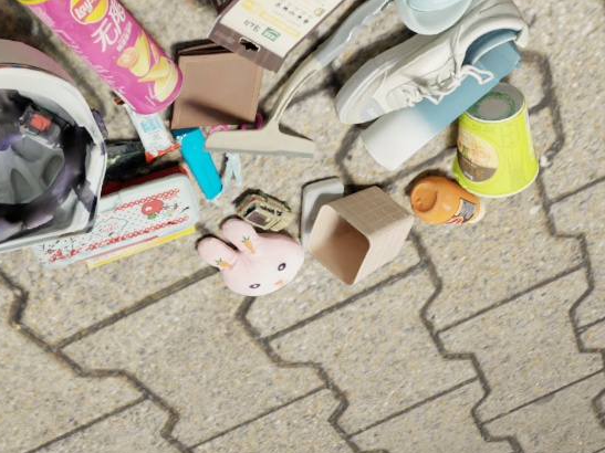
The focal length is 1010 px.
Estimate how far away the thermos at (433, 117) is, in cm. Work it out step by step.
Edges: (370, 155), (513, 35)
Real span parallel to the image plane ≈ 23.0 cm
Apparent span = √((513 − 370)² + (155 − 35)²) = 187 px
Distance from the camera = focal length × real span / apparent span = 1010 × 23.0 / 187 = 124.2 cm
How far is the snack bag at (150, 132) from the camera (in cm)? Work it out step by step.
Edges: (114, 95), (150, 160)
Real span parallel to the image plane ≈ 8.5 cm
Apparent span = √((150 − 114)² + (160 − 95)²) = 74 px
Distance from the camera = focal length × real span / apparent span = 1010 × 8.5 / 74 = 116.0 cm
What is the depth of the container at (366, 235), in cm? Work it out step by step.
Edges: (388, 194), (327, 269)
Real span parallel to the image plane ≈ 13.1 cm
Apparent span = √((388 − 327)² + (269 − 194)²) = 97 px
Distance from the camera = focal length × real span / apparent span = 1010 × 13.1 / 97 = 136.4 cm
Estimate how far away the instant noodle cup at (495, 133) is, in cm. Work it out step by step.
Edges: (499, 82), (499, 197)
Real span parallel to the image plane ≈ 14.9 cm
Apparent span = 197 − 82 = 115 px
Distance from the camera = focal length × real span / apparent span = 1010 × 14.9 / 115 = 130.9 cm
